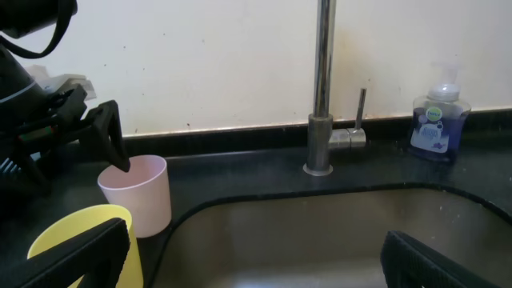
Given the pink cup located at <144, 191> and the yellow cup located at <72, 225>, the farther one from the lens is the pink cup.
